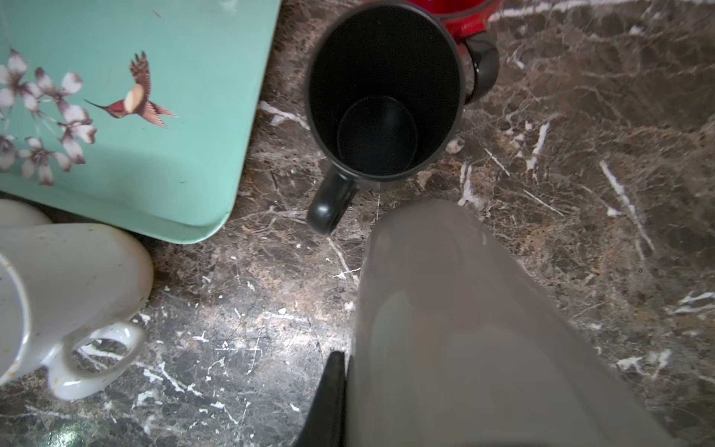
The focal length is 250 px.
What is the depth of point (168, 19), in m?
0.215
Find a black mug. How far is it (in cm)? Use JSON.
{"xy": [385, 95], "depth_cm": 20.5}
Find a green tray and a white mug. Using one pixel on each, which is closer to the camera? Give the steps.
Green tray: pixel (155, 182), depth ≈ 22.3 cm
White mug: pixel (75, 270), depth ≈ 16.4 cm
Depths: 16.4 < 22.3
Closer to the camera: white mug
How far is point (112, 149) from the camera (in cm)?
22.3
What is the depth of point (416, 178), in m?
0.218
